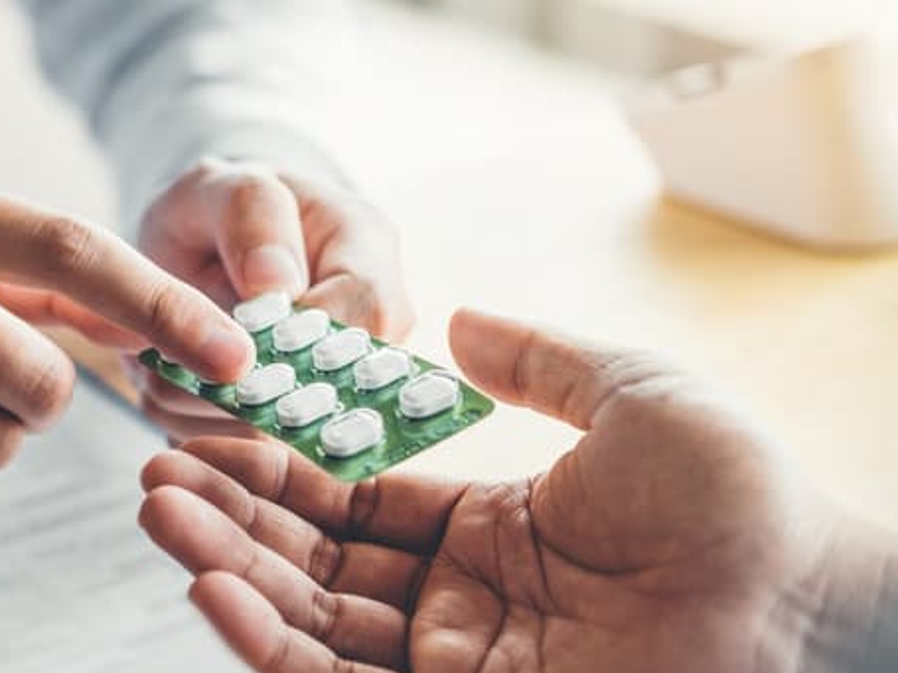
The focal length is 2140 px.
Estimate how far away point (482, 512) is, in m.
0.536
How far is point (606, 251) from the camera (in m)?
0.738
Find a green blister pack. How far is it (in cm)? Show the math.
Location: (334, 391)
Opposite edges: (145, 352), (472, 423)
Apparent size = √((472 - 145)² + (423 - 352)²) = 335 px
Actual size ≈ 8.3 cm
Depth = focal length · actual size / apparent size = 2140 · 8.3 / 335 = 53.0 cm
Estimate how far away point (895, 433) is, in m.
0.614
